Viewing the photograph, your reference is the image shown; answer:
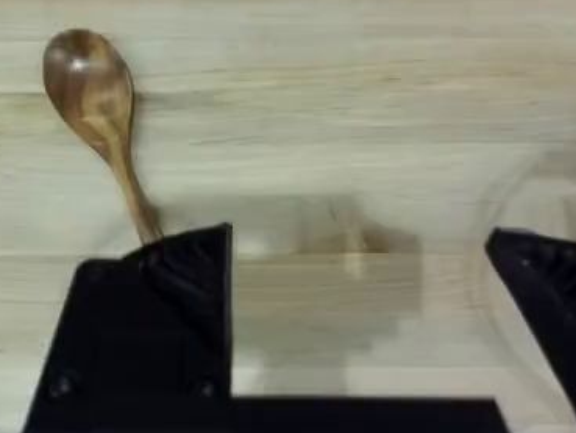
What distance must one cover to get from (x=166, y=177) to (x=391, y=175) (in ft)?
0.617

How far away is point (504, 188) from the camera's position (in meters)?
0.492

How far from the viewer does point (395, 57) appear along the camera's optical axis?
1.616 ft

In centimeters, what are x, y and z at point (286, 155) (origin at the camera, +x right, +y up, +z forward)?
(-0.2, 5.1, 47.8)

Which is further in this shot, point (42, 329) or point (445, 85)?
point (445, 85)

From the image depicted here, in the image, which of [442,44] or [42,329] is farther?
[442,44]

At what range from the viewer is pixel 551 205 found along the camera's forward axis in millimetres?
494

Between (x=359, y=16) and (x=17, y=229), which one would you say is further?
(x=359, y=16)

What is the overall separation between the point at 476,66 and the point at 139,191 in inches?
11.97

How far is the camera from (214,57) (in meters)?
0.479

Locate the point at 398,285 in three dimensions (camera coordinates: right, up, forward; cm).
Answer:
(8.9, -5.6, 47.8)

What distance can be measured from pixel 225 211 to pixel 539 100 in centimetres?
28.1

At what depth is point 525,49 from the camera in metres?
0.503

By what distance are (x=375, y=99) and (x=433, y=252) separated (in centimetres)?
13.6

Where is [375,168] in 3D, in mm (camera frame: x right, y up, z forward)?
(72, 41, 483)

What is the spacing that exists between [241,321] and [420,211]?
0.174 m

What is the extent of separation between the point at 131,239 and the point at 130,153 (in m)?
0.071

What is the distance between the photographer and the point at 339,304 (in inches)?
18.60

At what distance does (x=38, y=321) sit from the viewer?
1.478 feet

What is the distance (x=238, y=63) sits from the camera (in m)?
0.480

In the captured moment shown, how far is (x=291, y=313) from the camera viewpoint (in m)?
0.470
